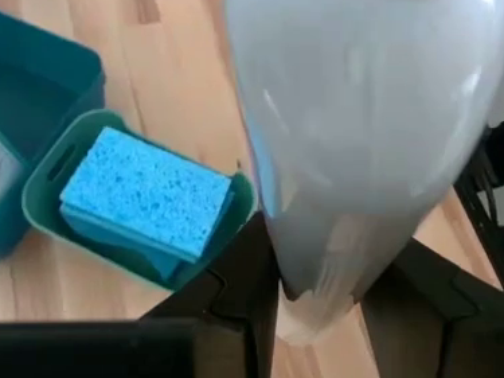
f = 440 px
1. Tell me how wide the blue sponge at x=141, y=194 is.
7.2 cm
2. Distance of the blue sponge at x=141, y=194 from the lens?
30.6 cm
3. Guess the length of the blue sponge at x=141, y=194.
10.5 cm
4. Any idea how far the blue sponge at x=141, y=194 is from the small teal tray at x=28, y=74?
19.5 cm
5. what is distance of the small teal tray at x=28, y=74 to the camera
40.1 cm
